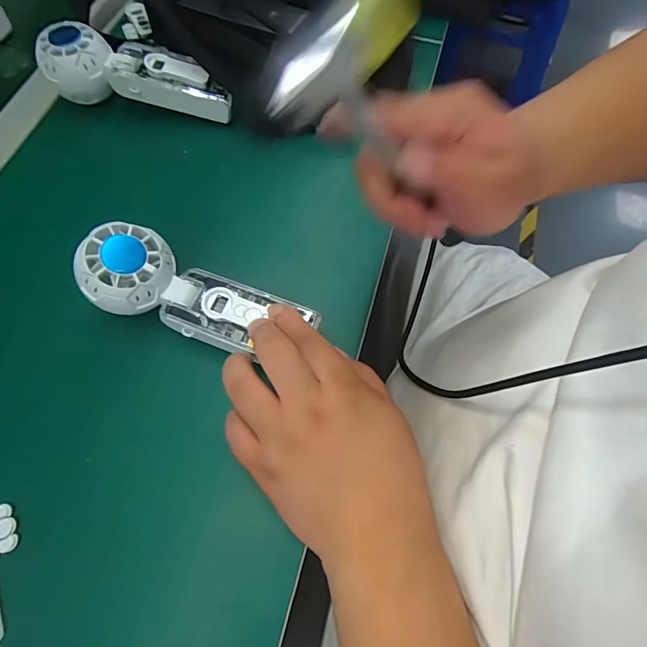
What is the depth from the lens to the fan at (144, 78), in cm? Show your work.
Edges: (35, 49), (231, 110)
Physical size across the view ≈ 18.6 cm
Size in the image = √((231 - 35)² + (110 - 49)²) = 205 px
Focal length ≈ 430 px
Distance = focal length · physical size / size in the image = 430 · 18.6 / 205 = 39.0 cm
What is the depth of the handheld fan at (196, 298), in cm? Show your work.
Edges: (77, 246), (318, 327)
Physical size across the view ≈ 17.8 cm
Size in the image = √((318 - 77)² + (327 - 246)²) = 254 px
Distance = focal length · physical size / size in the image = 430 · 17.8 / 254 = 30.1 cm
